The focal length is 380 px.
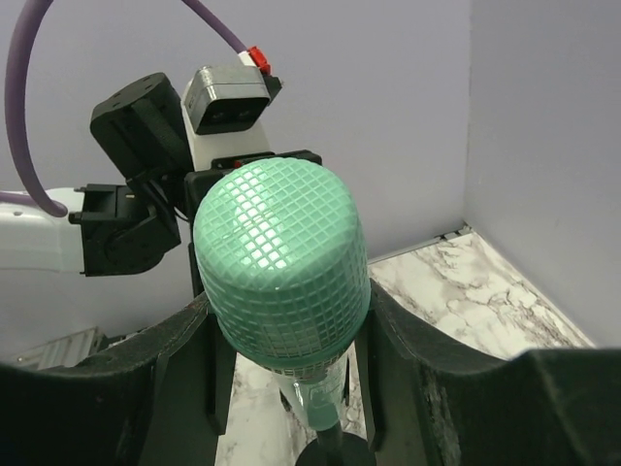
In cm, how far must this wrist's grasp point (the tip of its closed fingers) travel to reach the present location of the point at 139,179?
20.3

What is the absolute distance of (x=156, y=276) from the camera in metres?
0.68

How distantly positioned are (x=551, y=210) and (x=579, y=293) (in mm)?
119

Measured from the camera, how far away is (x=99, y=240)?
0.994 ft

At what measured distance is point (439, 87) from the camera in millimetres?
596

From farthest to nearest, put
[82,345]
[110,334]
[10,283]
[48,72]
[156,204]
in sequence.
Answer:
[110,334] > [82,345] > [10,283] > [48,72] > [156,204]

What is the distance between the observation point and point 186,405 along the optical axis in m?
0.08

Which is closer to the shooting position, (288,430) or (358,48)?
(288,430)

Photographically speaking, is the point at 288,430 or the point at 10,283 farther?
the point at 10,283

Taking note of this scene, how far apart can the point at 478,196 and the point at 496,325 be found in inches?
9.54

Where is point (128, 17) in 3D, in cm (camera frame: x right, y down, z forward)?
(-22.2, -26.1, 45.4)

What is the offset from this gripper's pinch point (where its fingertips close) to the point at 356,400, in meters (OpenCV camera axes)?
(0.065, 0.202, 0.361)

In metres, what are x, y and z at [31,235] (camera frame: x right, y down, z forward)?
(-0.215, 0.000, 0.287)

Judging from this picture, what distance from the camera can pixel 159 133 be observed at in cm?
27.7

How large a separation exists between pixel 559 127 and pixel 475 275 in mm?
267

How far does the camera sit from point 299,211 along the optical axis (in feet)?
0.27

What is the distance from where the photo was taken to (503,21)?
1.611 ft

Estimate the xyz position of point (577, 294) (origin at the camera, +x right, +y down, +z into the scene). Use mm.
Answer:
(363, 82, 516)

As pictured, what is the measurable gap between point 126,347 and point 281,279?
38mm

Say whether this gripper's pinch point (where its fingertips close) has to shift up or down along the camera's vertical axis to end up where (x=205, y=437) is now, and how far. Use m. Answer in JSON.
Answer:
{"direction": "down", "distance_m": 0.031}

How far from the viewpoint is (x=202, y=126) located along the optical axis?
9.43 inches

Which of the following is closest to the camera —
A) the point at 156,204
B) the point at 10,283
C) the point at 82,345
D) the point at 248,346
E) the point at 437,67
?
the point at 248,346

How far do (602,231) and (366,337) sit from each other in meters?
0.47

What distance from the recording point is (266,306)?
3.02 inches

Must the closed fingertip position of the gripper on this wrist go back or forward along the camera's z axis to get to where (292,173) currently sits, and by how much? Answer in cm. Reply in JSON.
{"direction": "back", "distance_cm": 6.1}

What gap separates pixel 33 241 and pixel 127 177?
0.282 feet

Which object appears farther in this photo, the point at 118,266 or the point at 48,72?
the point at 48,72
